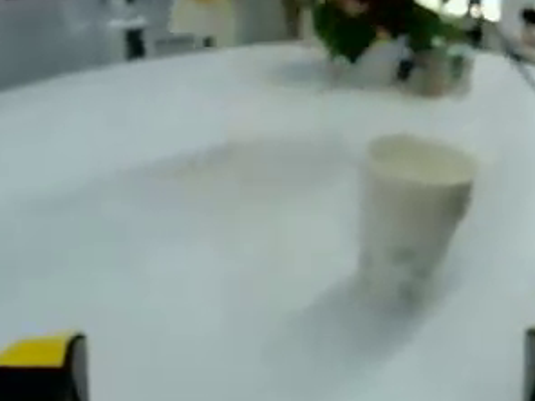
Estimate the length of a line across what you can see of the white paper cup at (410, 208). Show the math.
Real size ≈ 11.2 cm
Edges: (387, 301), (427, 141)
Size in pixels = sqrt((427 - 387)^2 + (301 - 141)^2) = 165 px
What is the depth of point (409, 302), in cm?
25.4
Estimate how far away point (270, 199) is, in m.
0.386
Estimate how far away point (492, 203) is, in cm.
39.0
